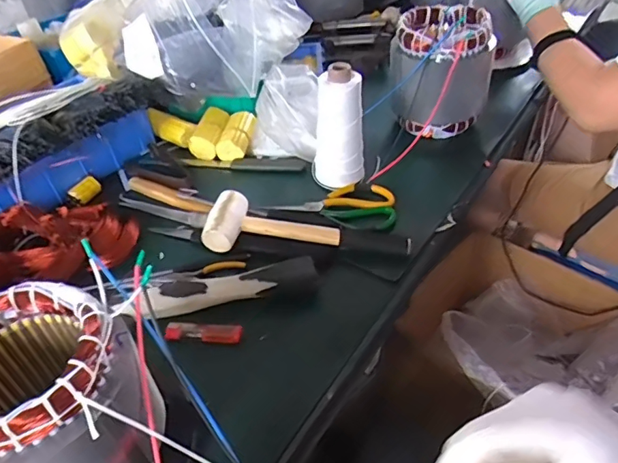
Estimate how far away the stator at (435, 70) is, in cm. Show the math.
Opposite edges: (442, 5), (442, 139)
Real size ≈ 21.9 cm
Apparent size = 139 − 5 = 134 px
Focal length ≈ 500 px
Distance = focal length × real size / apparent size = 500 × 21.9 / 134 = 81.7 cm
